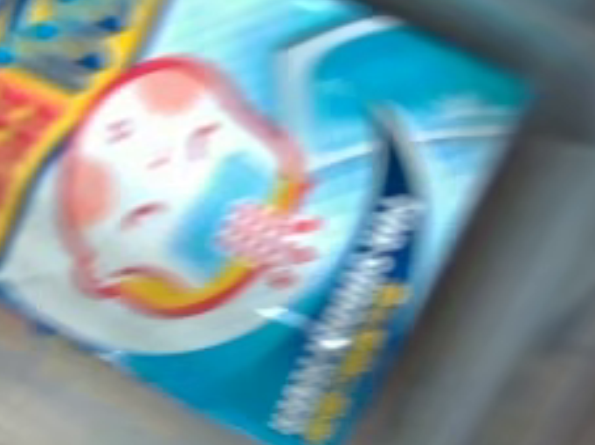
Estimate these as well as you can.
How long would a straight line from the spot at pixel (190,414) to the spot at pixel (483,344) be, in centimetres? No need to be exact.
8 cm

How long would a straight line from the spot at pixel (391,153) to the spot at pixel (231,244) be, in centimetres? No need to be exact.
4 cm

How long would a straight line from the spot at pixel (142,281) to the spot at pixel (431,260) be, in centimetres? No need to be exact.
7 cm

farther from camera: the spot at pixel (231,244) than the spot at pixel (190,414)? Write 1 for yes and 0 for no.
0

